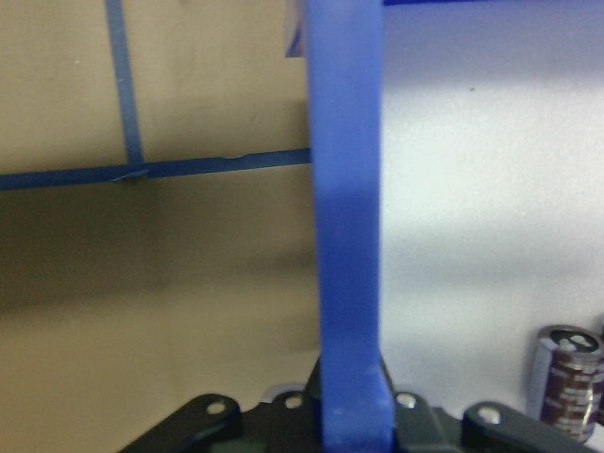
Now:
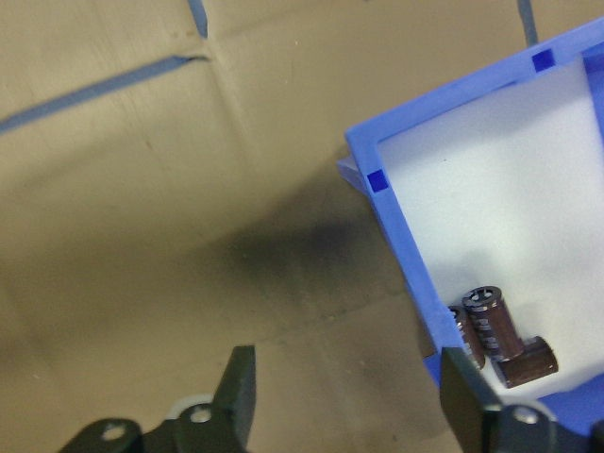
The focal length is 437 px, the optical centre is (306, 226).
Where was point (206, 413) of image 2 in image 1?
on the gripper
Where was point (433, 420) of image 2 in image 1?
out of view
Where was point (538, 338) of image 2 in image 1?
out of view
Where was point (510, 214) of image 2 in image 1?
out of view
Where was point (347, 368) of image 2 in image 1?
out of view
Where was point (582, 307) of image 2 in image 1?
out of view
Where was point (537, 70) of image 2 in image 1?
out of view
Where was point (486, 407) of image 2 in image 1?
on the gripper
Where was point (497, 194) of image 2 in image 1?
out of view
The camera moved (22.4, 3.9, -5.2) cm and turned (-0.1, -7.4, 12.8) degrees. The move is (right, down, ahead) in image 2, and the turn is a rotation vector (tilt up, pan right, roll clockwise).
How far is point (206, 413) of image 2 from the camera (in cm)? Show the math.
Match in image 1: it moves with the camera, so can't triangulate
Depth ≈ 11.4 cm
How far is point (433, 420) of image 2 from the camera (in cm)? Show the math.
Match in image 1: out of view, so can't triangulate
Depth ≈ 39.6 cm
